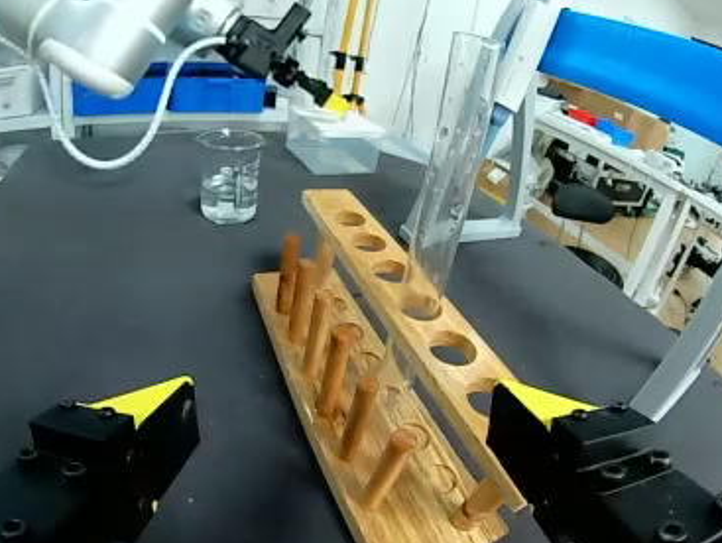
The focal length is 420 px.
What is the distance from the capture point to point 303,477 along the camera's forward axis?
19.9 centimetres

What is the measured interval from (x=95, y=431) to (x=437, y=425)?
0.707 ft

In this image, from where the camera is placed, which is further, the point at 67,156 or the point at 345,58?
the point at 345,58

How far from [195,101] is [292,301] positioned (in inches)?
61.13

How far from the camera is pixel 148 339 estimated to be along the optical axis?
25.5 cm

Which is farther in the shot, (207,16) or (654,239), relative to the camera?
(654,239)

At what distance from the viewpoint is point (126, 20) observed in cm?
27.6

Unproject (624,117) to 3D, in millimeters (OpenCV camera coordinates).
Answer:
(1978, -1100, 2478)

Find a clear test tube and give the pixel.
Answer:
(445, 174)

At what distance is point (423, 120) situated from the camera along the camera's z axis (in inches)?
107.14

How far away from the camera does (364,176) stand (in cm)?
57.6

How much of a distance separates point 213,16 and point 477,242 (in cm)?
41.4

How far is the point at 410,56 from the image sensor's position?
2398 mm

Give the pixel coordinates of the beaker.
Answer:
(231, 174)

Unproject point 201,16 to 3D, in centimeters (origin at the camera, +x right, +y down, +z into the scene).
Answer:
(-19.0, -30.1, 40.1)

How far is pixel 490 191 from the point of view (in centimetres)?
219.4

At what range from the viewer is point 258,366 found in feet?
0.848

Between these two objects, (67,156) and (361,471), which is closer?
(361,471)

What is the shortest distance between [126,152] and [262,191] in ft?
0.797

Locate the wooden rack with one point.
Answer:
(378, 368)
